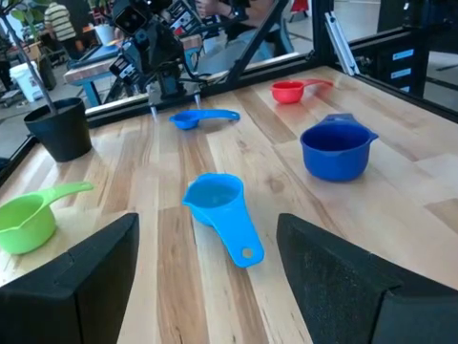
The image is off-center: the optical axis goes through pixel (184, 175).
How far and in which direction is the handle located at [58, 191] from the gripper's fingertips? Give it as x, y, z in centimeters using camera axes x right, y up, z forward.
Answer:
(-17.8, -0.4, 30.4)
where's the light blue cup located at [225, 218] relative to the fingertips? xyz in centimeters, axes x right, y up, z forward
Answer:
(3.1, -2.5, 20.0)
